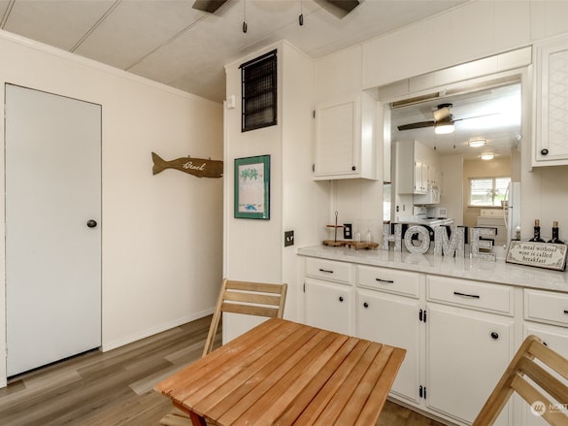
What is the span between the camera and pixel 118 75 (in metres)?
2.85

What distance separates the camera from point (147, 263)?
3.08 m

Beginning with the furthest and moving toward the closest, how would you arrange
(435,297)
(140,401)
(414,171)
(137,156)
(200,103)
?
1. (200,103)
2. (137,156)
3. (414,171)
4. (140,401)
5. (435,297)

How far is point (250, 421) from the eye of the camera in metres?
0.80

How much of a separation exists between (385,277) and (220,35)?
2155mm

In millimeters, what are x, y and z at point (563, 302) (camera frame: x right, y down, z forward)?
(1344, 429, 1359)

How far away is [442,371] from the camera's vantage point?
170cm

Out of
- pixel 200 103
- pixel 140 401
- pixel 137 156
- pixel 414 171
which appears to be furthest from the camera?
pixel 200 103

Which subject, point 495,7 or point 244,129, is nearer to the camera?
point 495,7

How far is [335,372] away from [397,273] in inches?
40.2

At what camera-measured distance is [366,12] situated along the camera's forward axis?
6.40 ft

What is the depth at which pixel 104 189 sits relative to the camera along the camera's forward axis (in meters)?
2.75

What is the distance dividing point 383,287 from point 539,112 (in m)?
1.37

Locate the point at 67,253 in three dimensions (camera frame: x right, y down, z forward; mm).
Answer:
(-1840, 347, 2545)

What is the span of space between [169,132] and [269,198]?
1.60 m

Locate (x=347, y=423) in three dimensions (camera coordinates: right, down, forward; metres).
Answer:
(0.17, 0.57, 0.79)

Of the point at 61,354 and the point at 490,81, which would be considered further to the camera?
the point at 61,354

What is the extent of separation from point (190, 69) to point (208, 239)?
6.19 ft

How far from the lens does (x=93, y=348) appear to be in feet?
8.97

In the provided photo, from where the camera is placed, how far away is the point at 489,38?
1.80 metres

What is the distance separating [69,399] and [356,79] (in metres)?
3.21

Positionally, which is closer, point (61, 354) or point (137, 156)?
point (61, 354)

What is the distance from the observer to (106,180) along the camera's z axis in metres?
2.76
